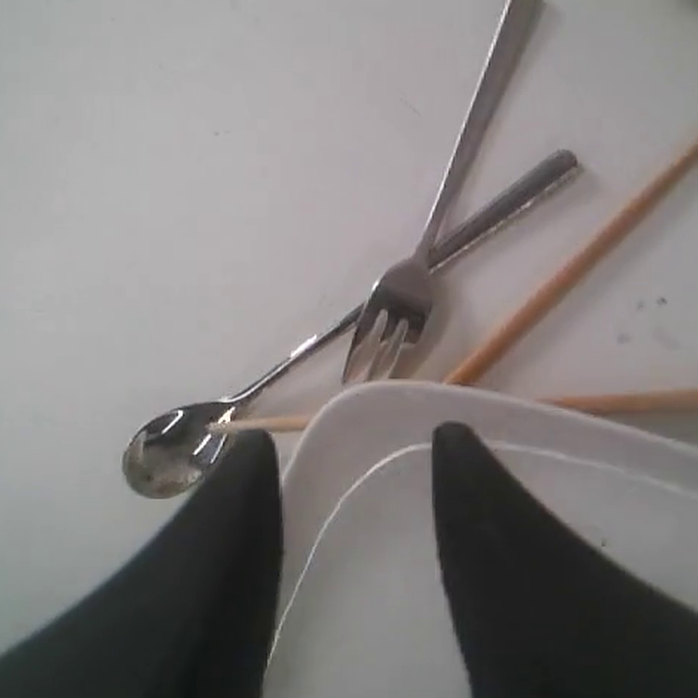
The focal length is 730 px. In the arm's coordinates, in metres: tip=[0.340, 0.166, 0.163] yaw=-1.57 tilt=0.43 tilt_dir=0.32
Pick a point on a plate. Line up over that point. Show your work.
Plate: pixel (637, 492)
Going straight down, the gripper lands at: (387, 431)
Offset right in the image ≈ 0.088 m
Offset up in the image ≈ -0.019 m
Image right, in the arm's axes = (cos(yaw), sin(yaw)) = (cos(-1.57), sin(-1.57)) = (0.001, -1.000)
Image up, in the arm's axes = (-sin(yaw), cos(yaw)) = (1.000, 0.001)
Move = offset right × image right + offset up × image up = 0.088 × (0.001, -1.000) + (-0.019) × (1.000, 0.001) = (-0.019, -0.088) m
Goal = tip + move = (0.340, 0.166) + (-0.019, -0.088) = (0.321, 0.078) m
Length of the move = √((-0.019)² + (-0.088)²) = 0.090 m
Lined up already (within 0.02 m)? 0.090 ≥ 0.02, so no
